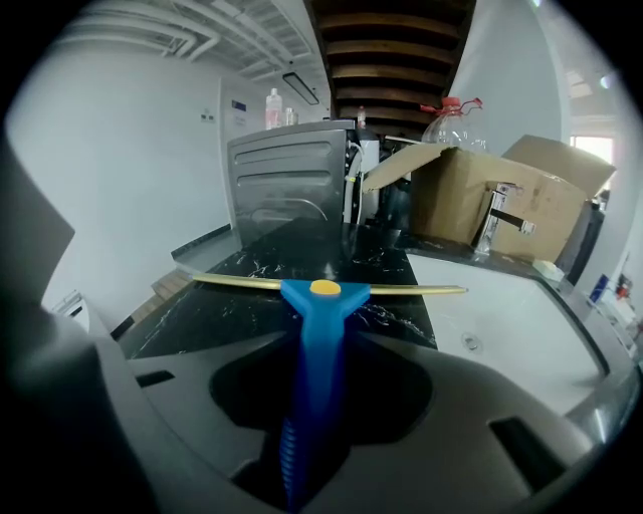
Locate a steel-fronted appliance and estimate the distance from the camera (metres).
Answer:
[286, 180], 0.513 metres

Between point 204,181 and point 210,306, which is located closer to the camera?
point 210,306

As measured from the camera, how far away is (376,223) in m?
0.918

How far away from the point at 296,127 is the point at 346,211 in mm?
334

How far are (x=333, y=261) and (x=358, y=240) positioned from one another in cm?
10.4

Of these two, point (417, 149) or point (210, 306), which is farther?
point (417, 149)

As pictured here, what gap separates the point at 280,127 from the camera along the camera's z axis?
1.389 ft

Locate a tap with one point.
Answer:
[493, 227]

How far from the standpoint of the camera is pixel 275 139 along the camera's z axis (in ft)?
1.467

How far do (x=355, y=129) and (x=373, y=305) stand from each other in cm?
50.0

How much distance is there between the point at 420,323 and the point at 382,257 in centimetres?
13.4

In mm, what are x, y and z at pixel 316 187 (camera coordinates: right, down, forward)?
(-17, -236, 496)

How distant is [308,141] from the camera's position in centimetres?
42.5

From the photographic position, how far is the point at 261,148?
0.475 m

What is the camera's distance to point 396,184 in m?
1.138

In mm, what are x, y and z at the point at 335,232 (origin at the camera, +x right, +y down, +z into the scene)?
(30, -51, 338)

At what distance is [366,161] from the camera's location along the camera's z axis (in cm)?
102.0

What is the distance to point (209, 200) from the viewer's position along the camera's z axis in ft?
5.158
